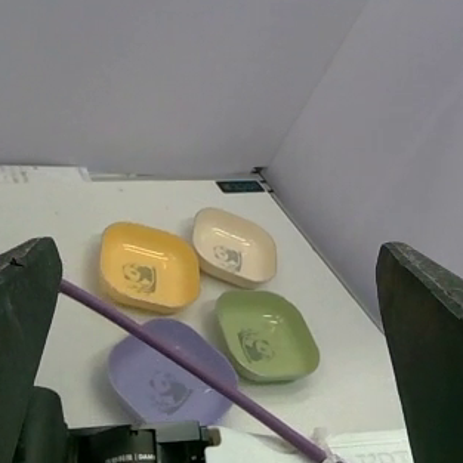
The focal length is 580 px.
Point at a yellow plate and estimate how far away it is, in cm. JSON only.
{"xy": [147, 264], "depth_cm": 83.3}
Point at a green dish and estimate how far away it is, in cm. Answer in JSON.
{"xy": [268, 338], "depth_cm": 82.9}
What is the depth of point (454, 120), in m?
0.907
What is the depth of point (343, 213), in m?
1.079
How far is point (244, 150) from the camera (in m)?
1.148
